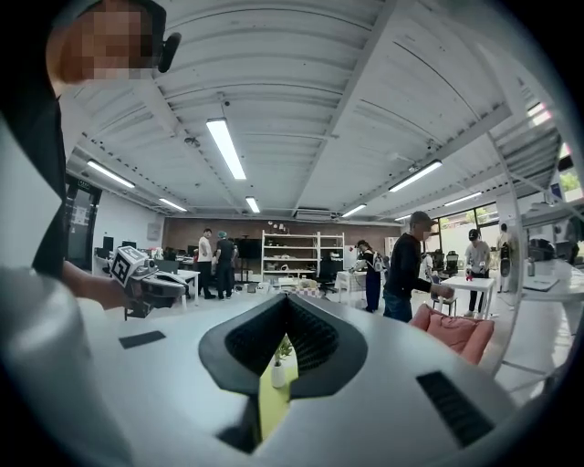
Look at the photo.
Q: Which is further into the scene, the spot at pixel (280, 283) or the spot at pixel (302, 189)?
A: The spot at pixel (302, 189), it's more distant.
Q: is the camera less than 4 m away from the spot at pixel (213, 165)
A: Yes.
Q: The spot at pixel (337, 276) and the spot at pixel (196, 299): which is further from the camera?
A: The spot at pixel (337, 276).
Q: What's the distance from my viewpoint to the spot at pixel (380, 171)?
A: The spot at pixel (380, 171) sits about 2.45 m away.
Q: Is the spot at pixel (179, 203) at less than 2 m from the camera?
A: No.
